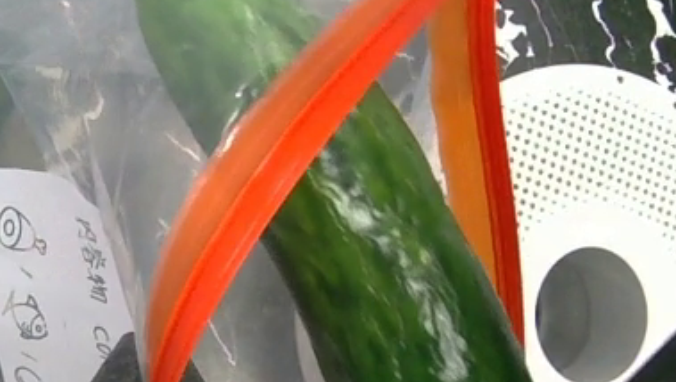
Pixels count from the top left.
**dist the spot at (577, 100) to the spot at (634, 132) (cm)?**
3.0

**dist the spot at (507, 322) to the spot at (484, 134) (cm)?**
3.7

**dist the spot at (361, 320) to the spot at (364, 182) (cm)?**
2.2

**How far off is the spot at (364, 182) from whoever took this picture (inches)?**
5.0

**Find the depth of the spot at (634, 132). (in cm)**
34.5

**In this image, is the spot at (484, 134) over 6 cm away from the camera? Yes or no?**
Yes

